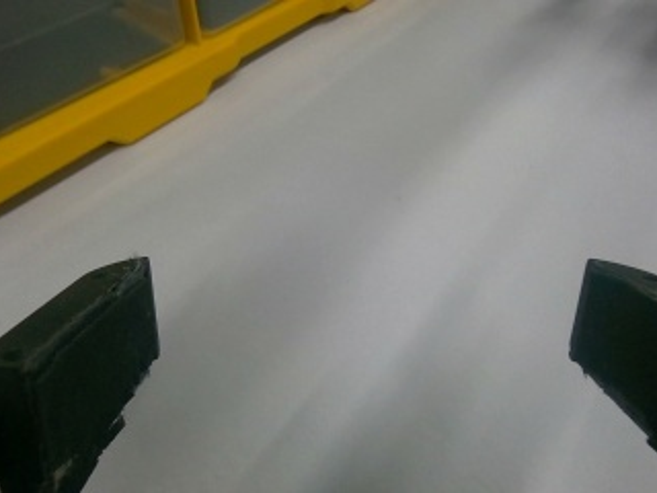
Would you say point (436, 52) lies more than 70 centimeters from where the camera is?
No
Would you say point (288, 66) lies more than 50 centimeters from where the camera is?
No
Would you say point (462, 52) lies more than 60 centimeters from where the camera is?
No
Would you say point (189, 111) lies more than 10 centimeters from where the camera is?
Yes
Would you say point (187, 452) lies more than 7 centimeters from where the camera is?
Yes
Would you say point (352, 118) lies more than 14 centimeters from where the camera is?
Yes
